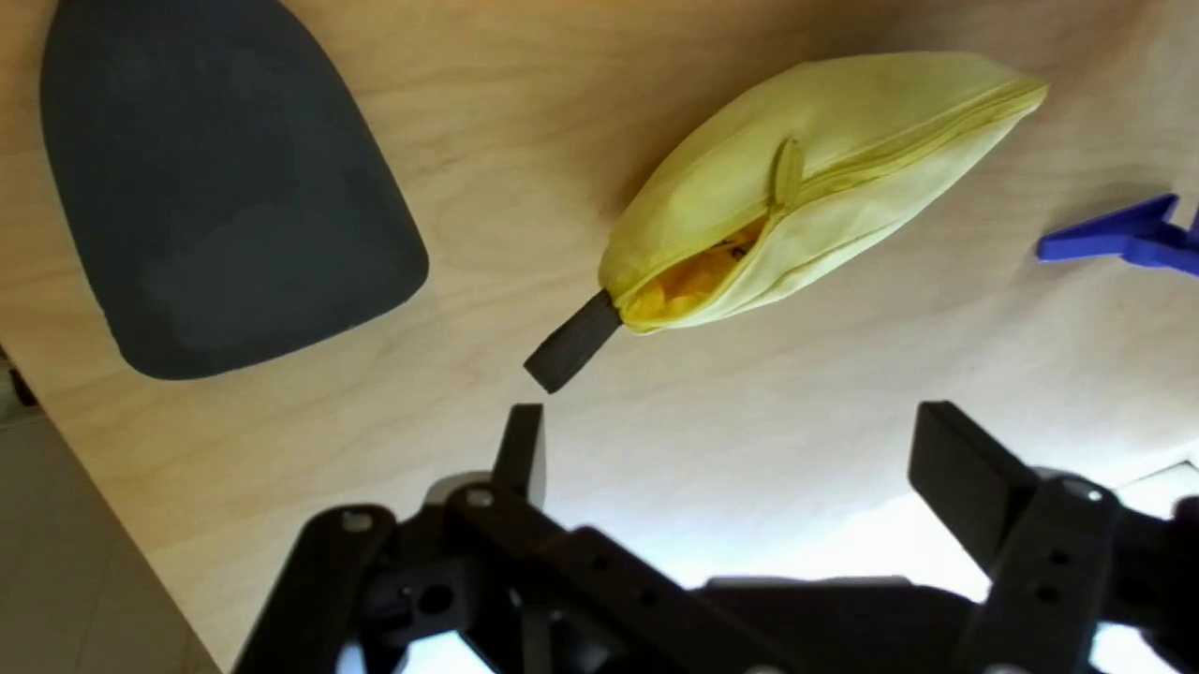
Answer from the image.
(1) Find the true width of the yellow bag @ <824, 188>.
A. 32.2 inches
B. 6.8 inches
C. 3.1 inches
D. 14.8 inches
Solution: C.
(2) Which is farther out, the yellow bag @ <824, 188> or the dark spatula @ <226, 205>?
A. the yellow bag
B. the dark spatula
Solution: A.
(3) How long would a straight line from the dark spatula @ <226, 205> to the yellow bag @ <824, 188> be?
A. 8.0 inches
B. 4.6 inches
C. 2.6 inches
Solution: A.
